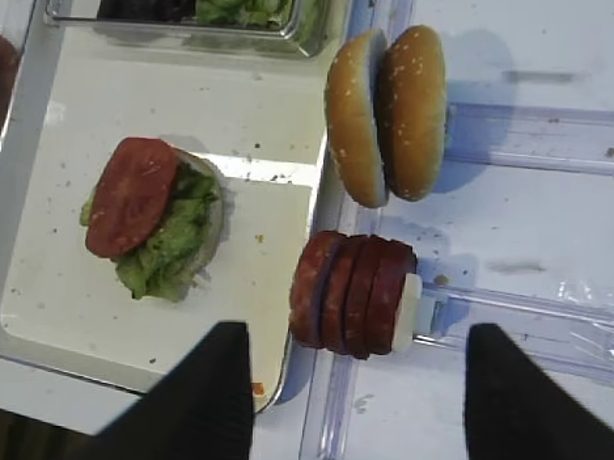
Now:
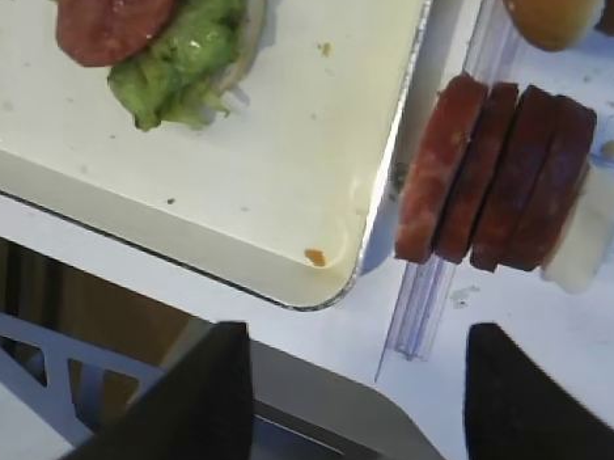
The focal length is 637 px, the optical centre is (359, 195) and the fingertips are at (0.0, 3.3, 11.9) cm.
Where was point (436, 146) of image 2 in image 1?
[308, 259]
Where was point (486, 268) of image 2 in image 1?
[359, 352]
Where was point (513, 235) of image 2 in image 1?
[366, 319]
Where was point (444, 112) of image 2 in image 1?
[314, 242]
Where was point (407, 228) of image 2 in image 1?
[296, 311]
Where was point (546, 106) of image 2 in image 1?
[380, 242]
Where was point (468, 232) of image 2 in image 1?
[338, 320]
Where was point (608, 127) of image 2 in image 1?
[436, 266]
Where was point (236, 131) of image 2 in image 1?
[202, 301]
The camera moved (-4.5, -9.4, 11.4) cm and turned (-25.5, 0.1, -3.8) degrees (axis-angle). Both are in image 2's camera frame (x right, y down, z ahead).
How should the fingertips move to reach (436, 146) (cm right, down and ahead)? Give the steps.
In image 1: (308, 259)
Lens distortion: small
Corrected for the turn = (308, 259) rotated by (25.5, -0.1, 3.8) degrees = (309, -38)
Parallax in y = -38 - 146 = -184 px
Pixels from centre = -38 - 195 = -233 px
Depth = (focal length × move down - pixels from centre × move ahead) / parallax = (637 × (-9.4) - (-233) × 11.4) / (-184) = (-5987.8 - (-2656.2)) / (-184) = -3331.6 / (-184) = 18.1 cm
Right of the camera = (x - centre x) × depth / focal length = (436 - 359) × 18.1 / 637 = 2.2 cm
Down from the camera = (y - centre y) × depth / focal length = (146 - 195) × 18.1 / 637 = -1.4 cm
From the fingertips = (right, down, depth) - fingertips = (2.2, -1.4, 18.1) - (0.0, 3.3, 11.9) = (2.2, -4.7, 6.2) cm
Between the fingers? no
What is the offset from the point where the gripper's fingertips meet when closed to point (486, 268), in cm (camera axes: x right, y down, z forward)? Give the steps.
In image 1: (359, 352)
Lens distortion: small
Corrected for the turn = (359, 352) rotated by (25.5, -0.1, 3.8) degrees = (357, 63)
Parallax in y = 63 - 268 = -205 px
Pixels from centre = 63 - 195 = -132 px
Depth = (focal length × move down - pixels from centre × move ahead) / parallax = (637 × (-9.4) - (-132) × 11.4) / (-205) = (-5987.8 - (-1504.8)) / (-205) = -4483 / (-205) = 21.9 cm
Right of the camera = (x - centre x) × depth / focal length = (486 - 359) × 21.9 / 637 = 4.4 cm
Down from the camera = (y - centre y) × depth / focal length = (268 - 195) × 21.9 / 637 = 2.5 cm
From the fingertips = (right, down, depth) - fingertips = (4.4, 2.5, 21.9) - (0.0, 3.3, 11.9) = (4.4, -0.8, 10.0) cm
Between the fingers? no
